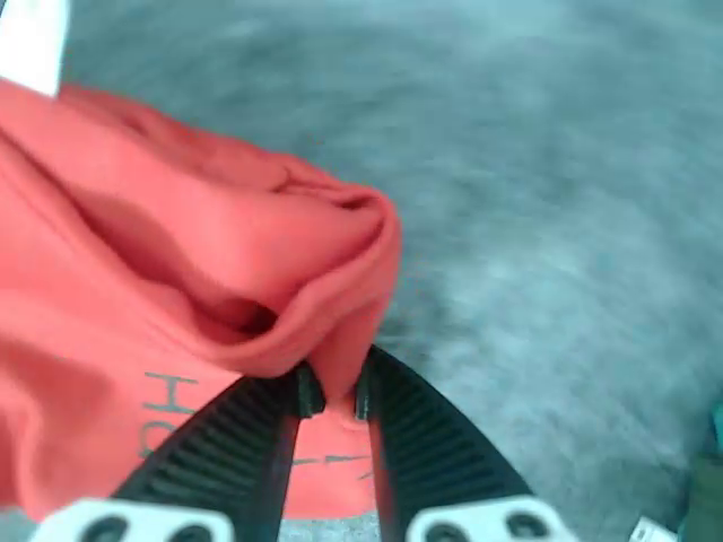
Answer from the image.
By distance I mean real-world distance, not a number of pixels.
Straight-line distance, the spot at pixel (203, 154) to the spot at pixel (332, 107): 3.4 centimeters.
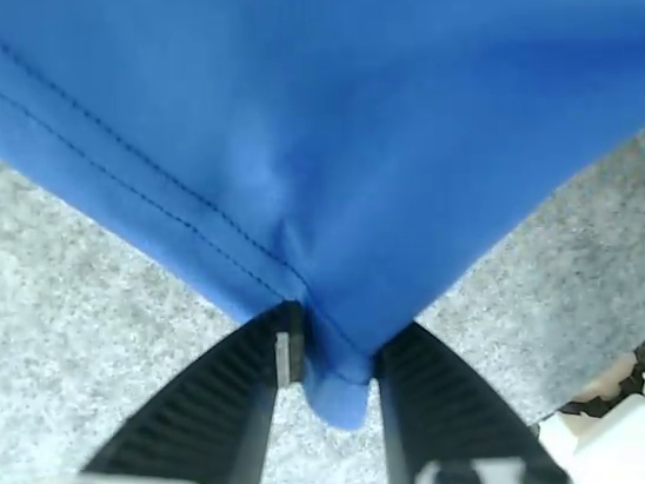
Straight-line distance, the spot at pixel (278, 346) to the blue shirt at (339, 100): 5.7 centimeters.
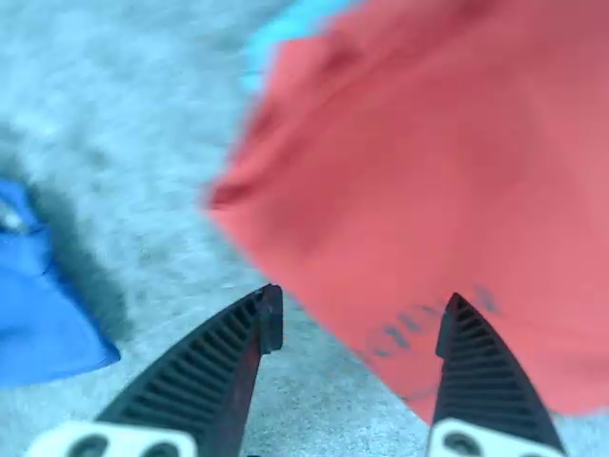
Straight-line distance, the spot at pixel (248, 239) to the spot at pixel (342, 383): 15.4 centimeters.
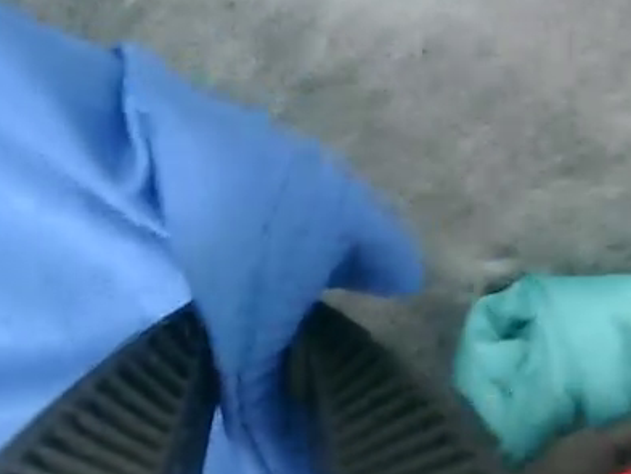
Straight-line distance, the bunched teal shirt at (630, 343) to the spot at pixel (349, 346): 5.4 centimeters.
